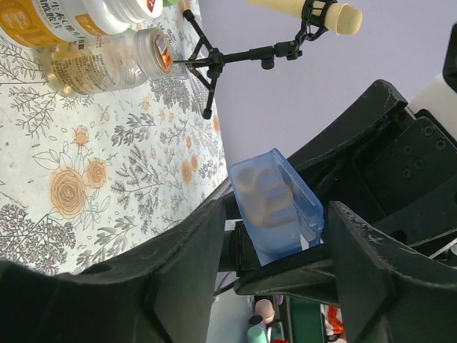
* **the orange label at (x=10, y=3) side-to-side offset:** 7 in left.
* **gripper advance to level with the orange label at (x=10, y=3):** 6 in.
